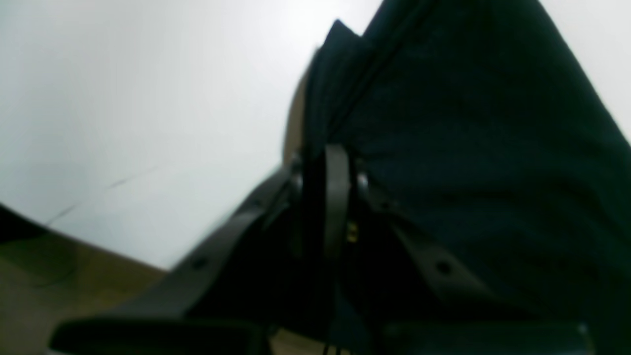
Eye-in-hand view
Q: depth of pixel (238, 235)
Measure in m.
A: About 0.074 meters
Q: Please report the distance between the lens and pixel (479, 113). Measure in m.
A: About 0.163 meters
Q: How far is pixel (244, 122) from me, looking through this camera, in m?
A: About 0.120 meters
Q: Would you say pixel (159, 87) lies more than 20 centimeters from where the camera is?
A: No
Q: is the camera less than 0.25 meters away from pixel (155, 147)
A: Yes
